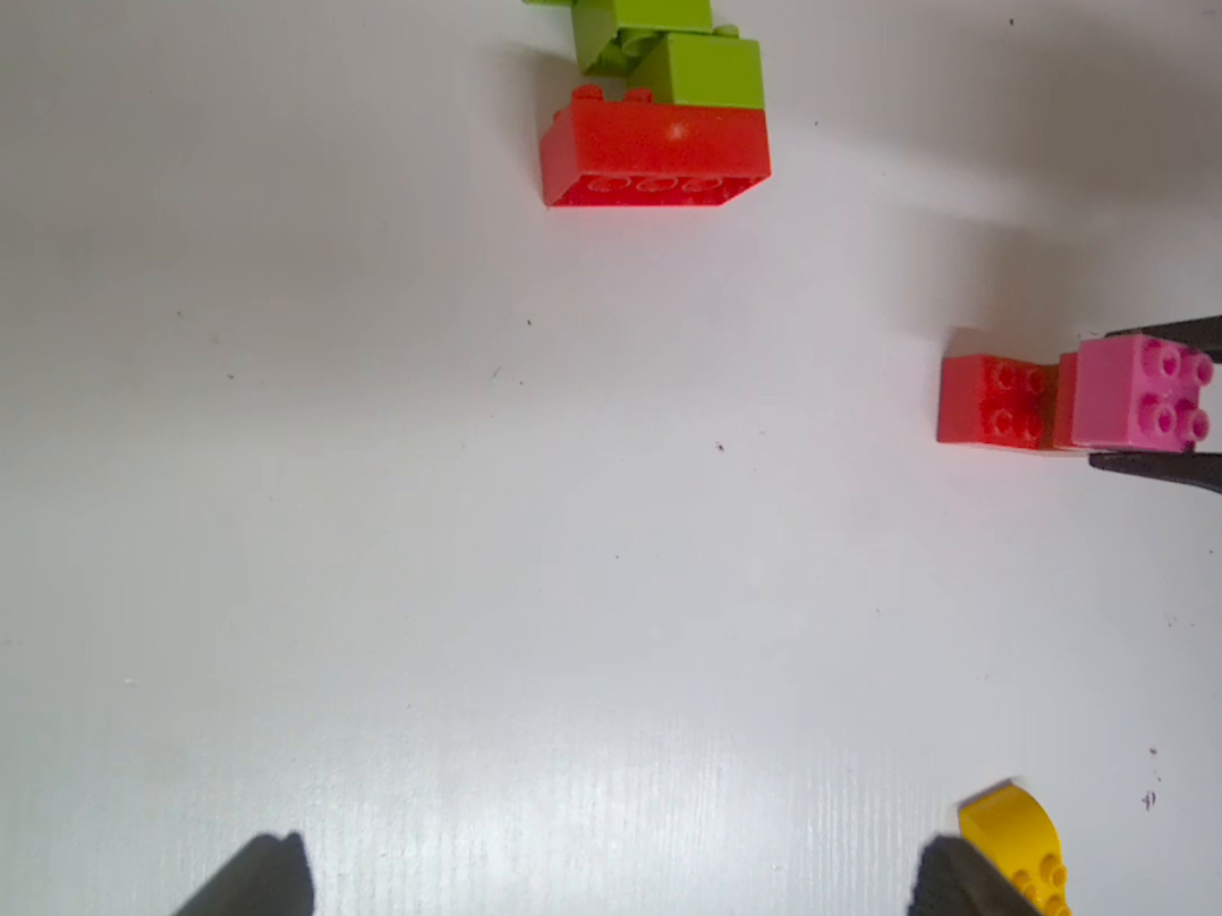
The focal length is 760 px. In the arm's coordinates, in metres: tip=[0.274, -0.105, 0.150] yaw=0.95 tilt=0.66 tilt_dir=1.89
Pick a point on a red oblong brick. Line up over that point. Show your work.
Red oblong brick: pixel (655, 149)
Spot straight below the gripper: (412, 654)
Error right in the picture ≈ 0.060 m
Error up in the picture ≈ 0.136 m
Picture right, in the arm's axes = (cos(yaw), sin(yaw)) = (cos(0.95), sin(0.95)) = (0.582, 0.813)
Picture up, in the arm's axes = (-sin(yaw), cos(yaw)) = (-0.813, 0.582)
Move = error right × picture right + error up × picture up = 0.060 × (0.582, 0.813) + 0.136 × (-0.813, 0.582) = (-0.076, 0.128) m
New position = tip + move = (0.274, -0.105) + (-0.076, 0.128) = (0.198, 0.023) m
Distance to move = √((-0.076)² + 0.128²) = 0.149 m
Lined up already (within 0.02 m)? 0.149 ≥ 0.02, so no
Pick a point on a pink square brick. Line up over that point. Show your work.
Pink square brick: pixel (1142, 395)
Spot straight below the gripper: (412, 654)
Error right in the picture ≈ 0.229 m
Error up in the picture ≈ 0.074 m
Picture right, in the arm's axes = (cos(yaw), sin(yaw)) = (cos(0.95), sin(0.95)) = (0.582, 0.813)
Picture up, in the arm's axes = (-sin(yaw), cos(yaw)) = (-0.813, 0.582)
Move = error right × picture right + error up × picture up = 0.229 × (0.582, 0.813) + 0.074 × (-0.813, 0.582) = (0.073, 0.229) m
New position = tip + move = (0.274, -0.105) + (0.073, 0.229) = (0.347, 0.124) m
Distance to move = √(0.073² + 0.229²) = 0.240 m
Lined up already (within 0.02 m)? 0.240 ≥ 0.02, so no
